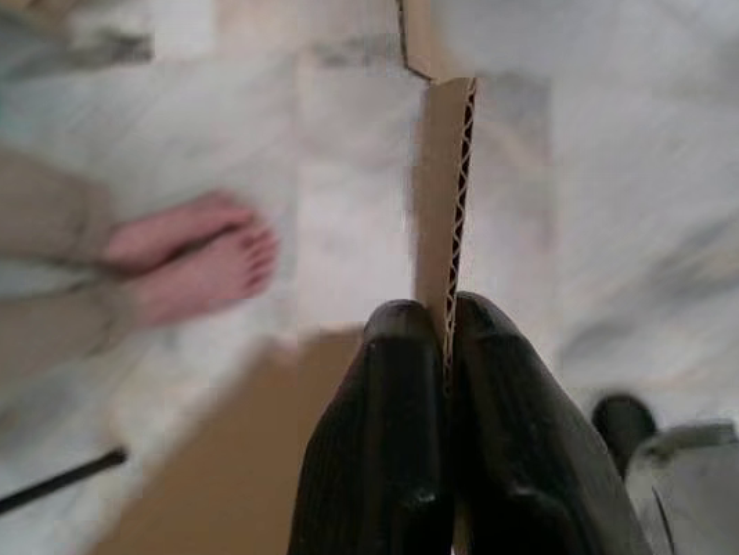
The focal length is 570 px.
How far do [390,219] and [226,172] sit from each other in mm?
258

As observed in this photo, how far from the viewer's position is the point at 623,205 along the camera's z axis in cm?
61.6

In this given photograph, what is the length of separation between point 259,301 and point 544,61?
1.519ft

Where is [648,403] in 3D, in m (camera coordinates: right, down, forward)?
(0.310, 0.140, 0.613)

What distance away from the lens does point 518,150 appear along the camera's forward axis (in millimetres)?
646

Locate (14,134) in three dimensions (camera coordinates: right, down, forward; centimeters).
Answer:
(-56.3, -22.6, 91.2)

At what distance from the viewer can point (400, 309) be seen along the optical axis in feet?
0.272

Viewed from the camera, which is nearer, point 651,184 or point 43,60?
point 651,184

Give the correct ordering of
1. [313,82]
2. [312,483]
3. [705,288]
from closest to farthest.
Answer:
1. [312,483]
2. [705,288]
3. [313,82]

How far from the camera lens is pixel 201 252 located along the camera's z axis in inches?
29.10

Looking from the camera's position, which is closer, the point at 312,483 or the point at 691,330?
the point at 312,483

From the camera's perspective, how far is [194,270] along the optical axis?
74.7 centimetres

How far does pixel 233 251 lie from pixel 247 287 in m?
0.051

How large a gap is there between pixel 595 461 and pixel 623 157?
630 mm

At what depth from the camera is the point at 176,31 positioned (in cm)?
82.9

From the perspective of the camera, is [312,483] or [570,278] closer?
[312,483]

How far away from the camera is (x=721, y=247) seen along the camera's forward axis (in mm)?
591

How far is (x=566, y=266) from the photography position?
63.3 cm

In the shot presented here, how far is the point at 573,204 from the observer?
0.630 m

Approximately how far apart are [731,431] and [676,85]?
1.407 ft

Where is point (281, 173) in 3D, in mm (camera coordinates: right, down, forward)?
(-116, -137, 752)

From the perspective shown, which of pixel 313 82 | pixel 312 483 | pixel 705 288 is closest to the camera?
pixel 312 483

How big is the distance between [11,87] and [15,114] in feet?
0.143
